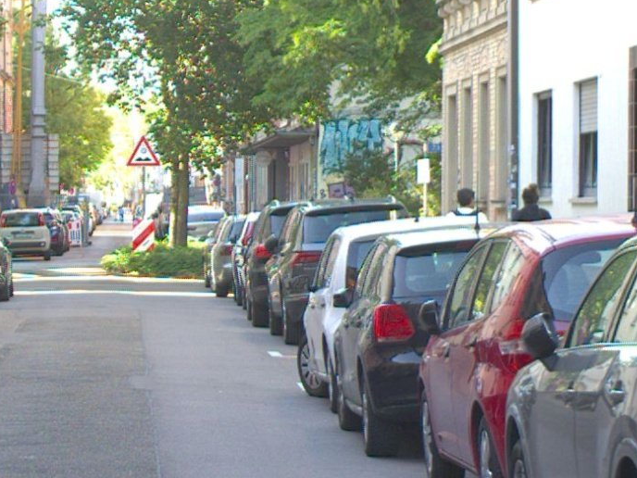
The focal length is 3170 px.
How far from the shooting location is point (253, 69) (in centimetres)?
7254

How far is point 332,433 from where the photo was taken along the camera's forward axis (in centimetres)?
2210

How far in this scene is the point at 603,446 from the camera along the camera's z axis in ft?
38.1

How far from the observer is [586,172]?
40.7 meters

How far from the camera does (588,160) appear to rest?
4031 centimetres

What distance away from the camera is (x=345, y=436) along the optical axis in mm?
21786

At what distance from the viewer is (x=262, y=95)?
73458 millimetres

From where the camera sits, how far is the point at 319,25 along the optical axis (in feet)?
198

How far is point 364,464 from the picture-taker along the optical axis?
19626 millimetres
